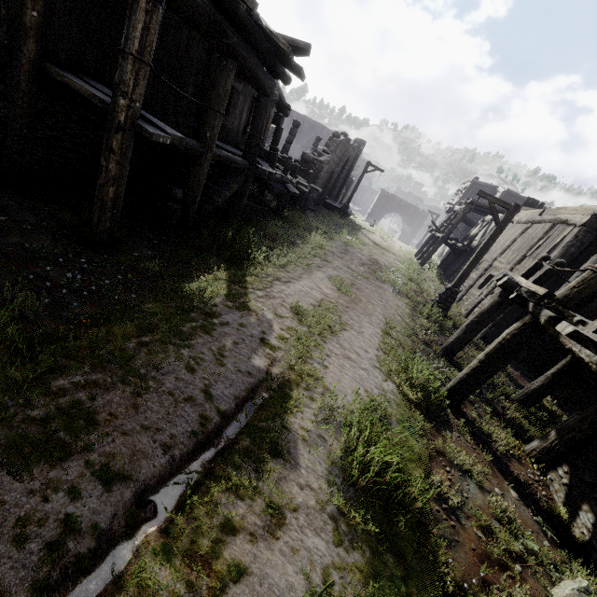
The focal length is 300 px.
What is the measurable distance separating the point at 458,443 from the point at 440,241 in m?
17.4

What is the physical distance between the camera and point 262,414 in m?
3.86

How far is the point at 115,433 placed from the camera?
286 cm

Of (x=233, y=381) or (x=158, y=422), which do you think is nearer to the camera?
(x=158, y=422)

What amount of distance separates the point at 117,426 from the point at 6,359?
4.55 ft

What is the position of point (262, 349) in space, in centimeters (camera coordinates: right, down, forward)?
(-60, 85, 498)

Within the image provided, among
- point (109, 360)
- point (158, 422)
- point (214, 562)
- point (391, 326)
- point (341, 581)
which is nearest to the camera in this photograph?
point (214, 562)

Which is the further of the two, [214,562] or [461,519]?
[461,519]

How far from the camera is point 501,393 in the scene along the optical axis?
8.15 m

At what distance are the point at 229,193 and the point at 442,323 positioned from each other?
864 centimetres

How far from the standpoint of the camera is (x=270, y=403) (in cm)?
404

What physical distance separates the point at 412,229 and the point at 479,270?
1138 inches

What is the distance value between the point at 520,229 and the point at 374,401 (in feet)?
51.1

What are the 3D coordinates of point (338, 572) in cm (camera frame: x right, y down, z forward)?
(36, 248, 271)

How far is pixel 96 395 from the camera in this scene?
3076mm

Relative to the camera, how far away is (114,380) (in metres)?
3.30

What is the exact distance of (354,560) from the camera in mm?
2871

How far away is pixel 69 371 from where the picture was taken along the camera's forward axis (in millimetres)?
3191

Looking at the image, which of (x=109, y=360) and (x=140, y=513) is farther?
(x=109, y=360)

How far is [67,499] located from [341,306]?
6535 millimetres

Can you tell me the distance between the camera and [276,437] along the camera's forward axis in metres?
3.57

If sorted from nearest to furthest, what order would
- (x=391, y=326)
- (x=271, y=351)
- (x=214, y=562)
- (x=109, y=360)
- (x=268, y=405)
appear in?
(x=214, y=562)
(x=109, y=360)
(x=268, y=405)
(x=271, y=351)
(x=391, y=326)

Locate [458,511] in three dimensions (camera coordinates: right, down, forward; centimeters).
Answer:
(227, 302, 423)
